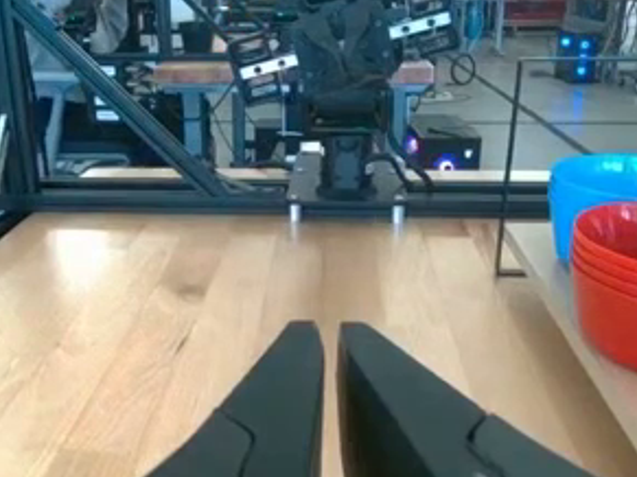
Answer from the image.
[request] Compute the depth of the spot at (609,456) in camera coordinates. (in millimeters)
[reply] 372
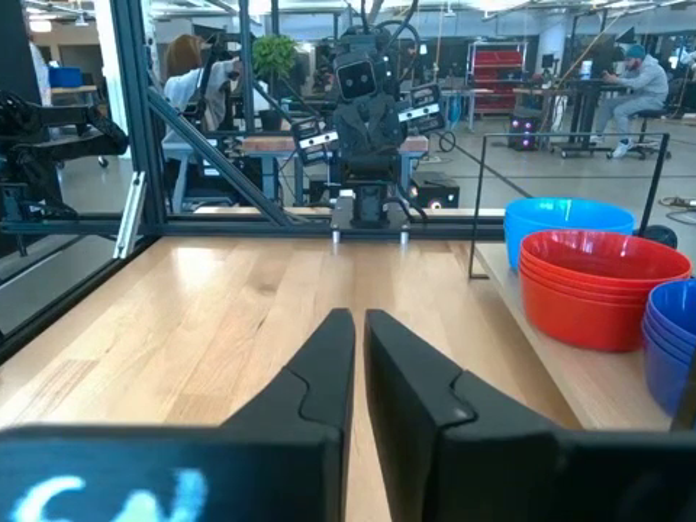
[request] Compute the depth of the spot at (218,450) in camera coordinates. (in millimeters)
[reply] 34
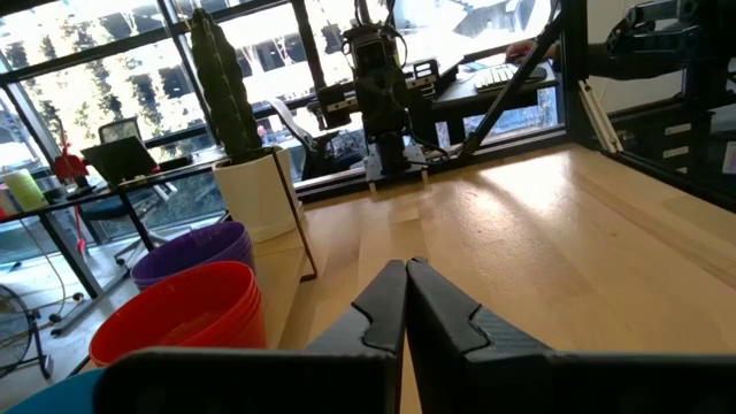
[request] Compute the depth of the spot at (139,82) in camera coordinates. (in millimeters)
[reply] 2984
